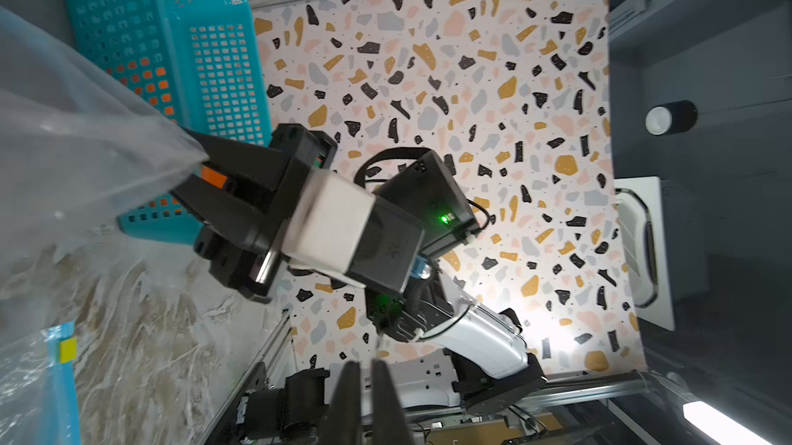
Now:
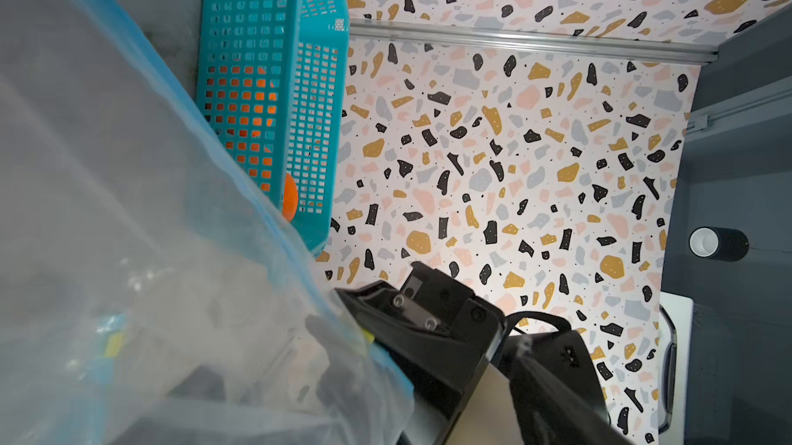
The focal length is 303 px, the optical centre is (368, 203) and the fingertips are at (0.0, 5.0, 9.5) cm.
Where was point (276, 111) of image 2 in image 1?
[171, 98]
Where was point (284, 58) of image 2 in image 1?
[160, 43]
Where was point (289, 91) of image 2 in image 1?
[175, 74]
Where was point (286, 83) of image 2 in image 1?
[170, 67]
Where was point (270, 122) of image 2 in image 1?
[169, 110]
